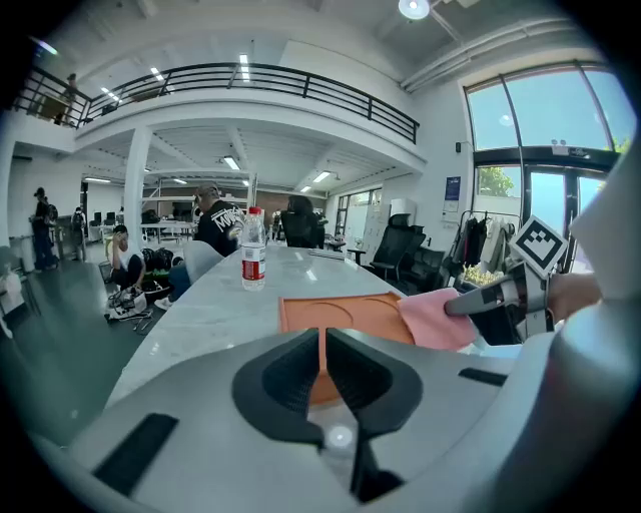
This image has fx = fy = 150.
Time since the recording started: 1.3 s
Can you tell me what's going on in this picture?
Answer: A gripper's-eye view shows a white table with a bottle, an orange tray and a pink cloth held by another gripper, in a bright two-level workspace with a few people in the background.
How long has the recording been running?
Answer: 1.3 seconds
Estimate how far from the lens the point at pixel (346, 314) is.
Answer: 0.24 metres
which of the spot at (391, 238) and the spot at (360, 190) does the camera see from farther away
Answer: The spot at (360, 190)
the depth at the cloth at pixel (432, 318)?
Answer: 0.19 metres
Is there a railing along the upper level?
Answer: Yes, a black one
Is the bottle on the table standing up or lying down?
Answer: Standing upright
